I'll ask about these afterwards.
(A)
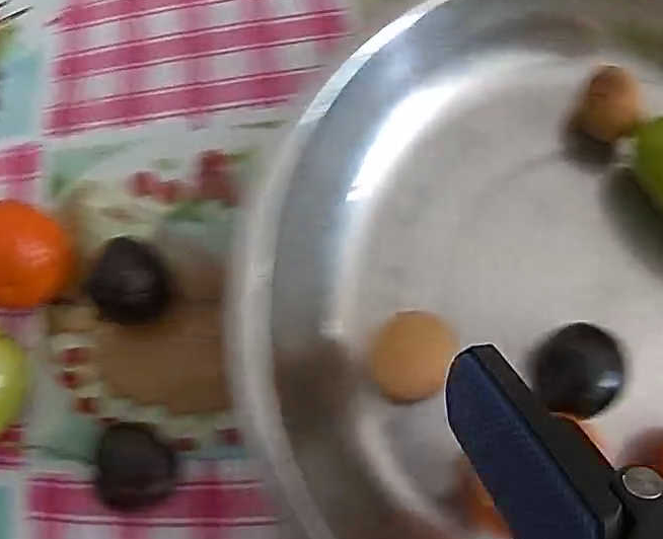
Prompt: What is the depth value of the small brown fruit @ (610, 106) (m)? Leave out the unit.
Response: 0.195

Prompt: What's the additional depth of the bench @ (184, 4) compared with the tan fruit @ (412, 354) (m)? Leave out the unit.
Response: 0.063

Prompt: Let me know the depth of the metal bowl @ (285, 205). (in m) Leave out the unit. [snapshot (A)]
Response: 0.177

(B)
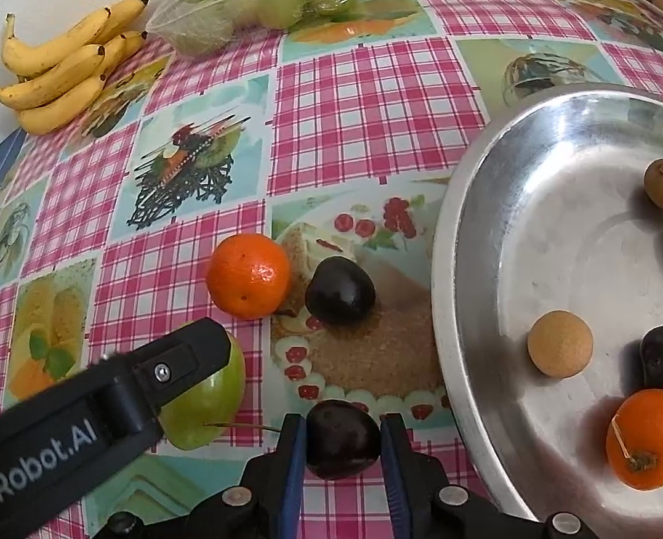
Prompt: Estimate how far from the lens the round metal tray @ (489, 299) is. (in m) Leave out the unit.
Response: 0.139

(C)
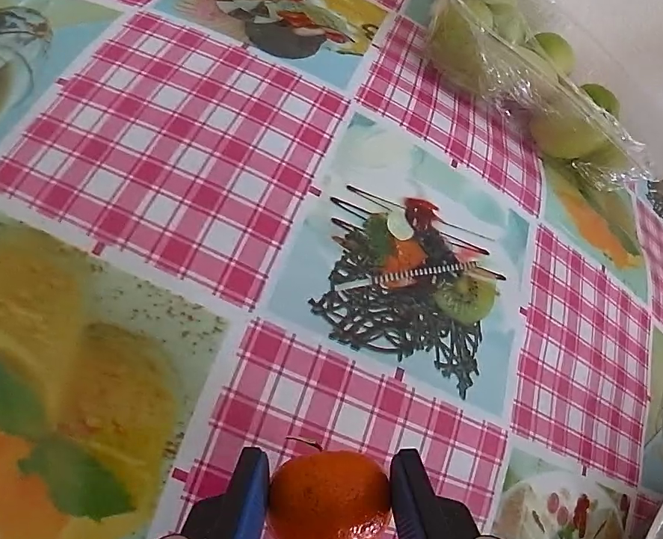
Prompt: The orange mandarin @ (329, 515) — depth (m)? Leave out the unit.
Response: 0.099

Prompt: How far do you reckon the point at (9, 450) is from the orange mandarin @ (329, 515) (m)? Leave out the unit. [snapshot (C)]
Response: 0.106

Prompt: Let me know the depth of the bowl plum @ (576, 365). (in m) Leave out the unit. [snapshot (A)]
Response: 0.168

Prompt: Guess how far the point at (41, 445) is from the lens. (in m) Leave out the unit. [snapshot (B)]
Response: 0.040

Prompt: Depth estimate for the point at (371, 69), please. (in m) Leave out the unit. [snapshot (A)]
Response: 0.191

